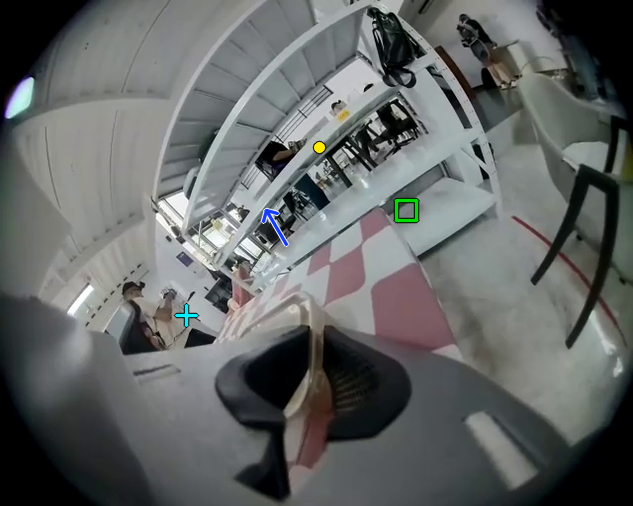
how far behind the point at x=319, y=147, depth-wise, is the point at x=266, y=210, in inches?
The point at x=266, y=210 sits 13.7 inches further back.

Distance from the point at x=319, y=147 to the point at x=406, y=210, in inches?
My estimate is 39.5 inches.

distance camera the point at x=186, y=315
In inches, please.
It's roughly 105.0 inches from the lens.

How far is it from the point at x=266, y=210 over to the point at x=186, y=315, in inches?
143.7 inches

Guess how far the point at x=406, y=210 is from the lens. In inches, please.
The depth is 48.8 inches.

